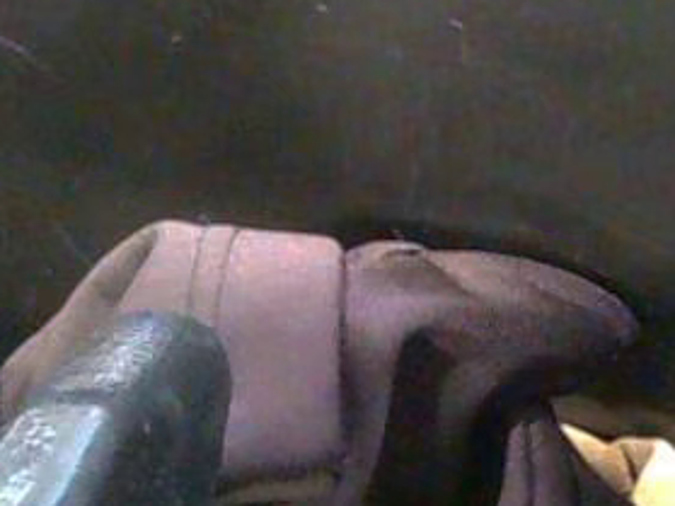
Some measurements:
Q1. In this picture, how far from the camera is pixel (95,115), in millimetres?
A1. The camera is 218mm from pixel (95,115).

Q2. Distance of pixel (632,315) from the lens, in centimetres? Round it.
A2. Maybe 18cm.

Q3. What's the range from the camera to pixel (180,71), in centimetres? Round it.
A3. Pixel (180,71) sits about 20cm away.

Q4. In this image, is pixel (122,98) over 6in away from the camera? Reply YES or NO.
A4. YES

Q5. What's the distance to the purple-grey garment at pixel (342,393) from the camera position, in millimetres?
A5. Estimated at 157mm.

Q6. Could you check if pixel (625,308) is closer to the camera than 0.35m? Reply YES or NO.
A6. YES

